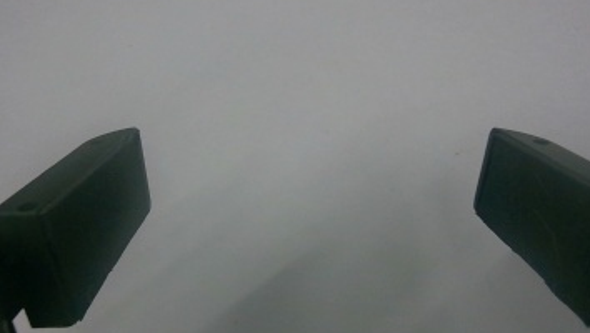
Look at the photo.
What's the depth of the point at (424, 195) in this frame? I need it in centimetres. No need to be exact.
13 centimetres
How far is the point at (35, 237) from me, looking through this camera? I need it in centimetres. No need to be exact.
6 centimetres
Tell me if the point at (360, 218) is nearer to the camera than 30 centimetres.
Yes
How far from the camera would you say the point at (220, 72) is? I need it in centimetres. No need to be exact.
19 centimetres
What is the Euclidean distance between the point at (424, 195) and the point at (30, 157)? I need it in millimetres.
190 millimetres
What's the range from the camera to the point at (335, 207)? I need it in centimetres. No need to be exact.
14 centimetres
